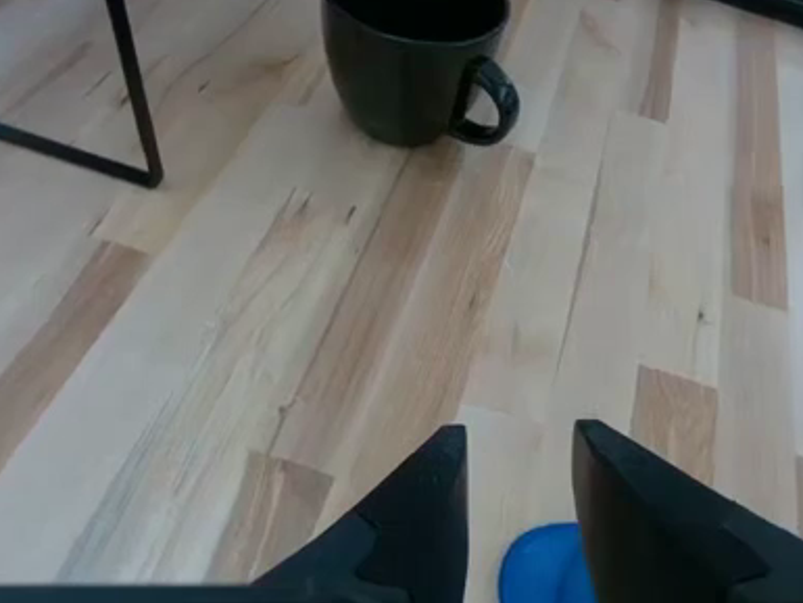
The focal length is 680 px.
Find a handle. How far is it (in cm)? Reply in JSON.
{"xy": [482, 76], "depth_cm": 39.2}
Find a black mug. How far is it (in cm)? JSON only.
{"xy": [414, 3], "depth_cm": 43.8}
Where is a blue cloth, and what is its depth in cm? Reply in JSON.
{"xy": [547, 599], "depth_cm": 28.6}
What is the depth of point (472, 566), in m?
0.29
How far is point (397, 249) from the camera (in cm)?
39.0
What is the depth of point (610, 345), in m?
0.38
